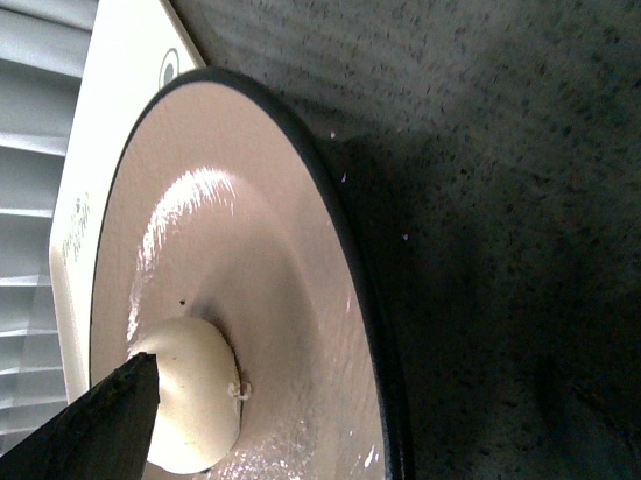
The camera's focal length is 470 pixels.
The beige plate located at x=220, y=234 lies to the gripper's left.
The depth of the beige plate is 18.0 centimetres.
